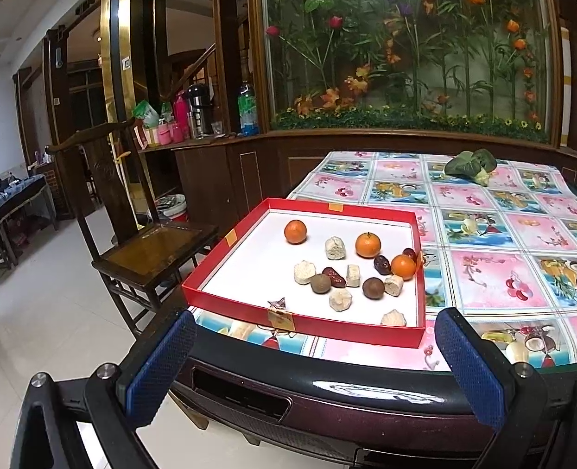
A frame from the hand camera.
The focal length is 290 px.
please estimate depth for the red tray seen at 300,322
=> 0.258 metres
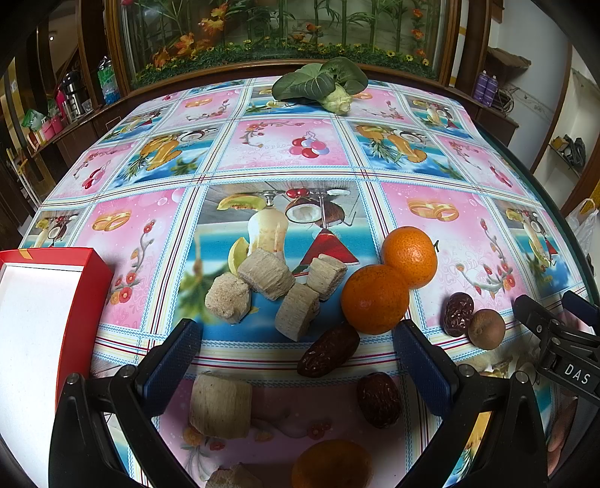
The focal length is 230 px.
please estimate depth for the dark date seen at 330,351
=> 0.091 metres
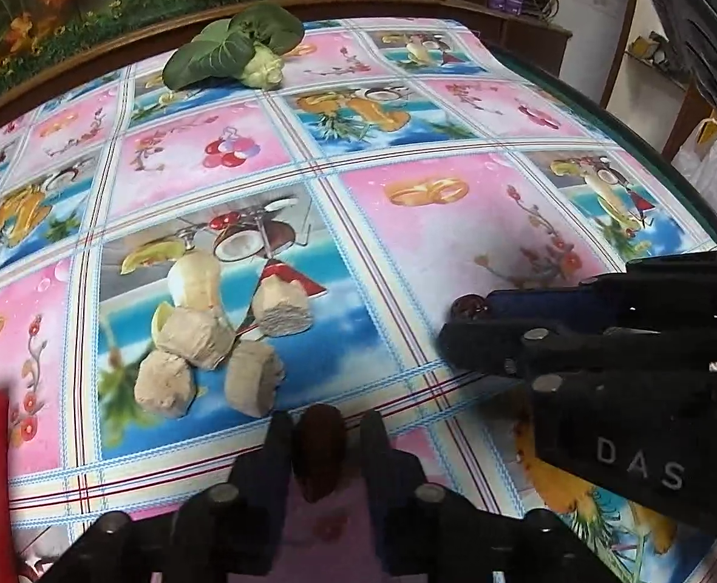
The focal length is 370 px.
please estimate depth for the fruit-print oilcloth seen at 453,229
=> 0.186 metres
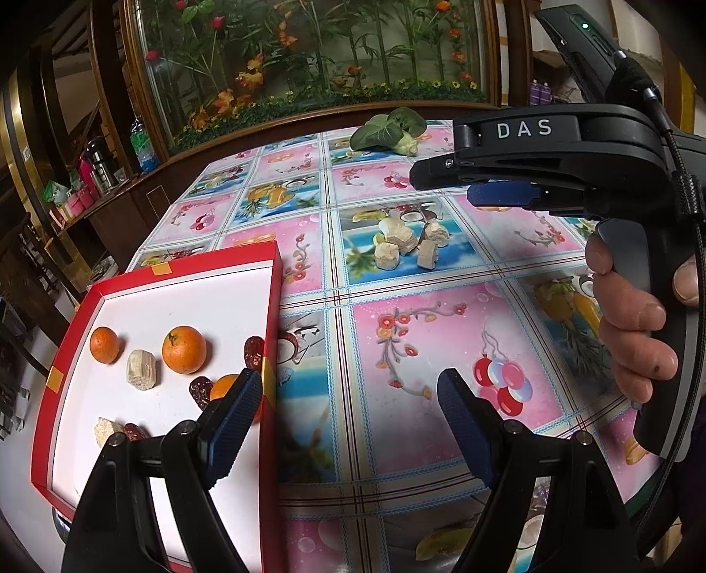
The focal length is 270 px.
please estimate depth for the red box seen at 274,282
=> 0.199 metres
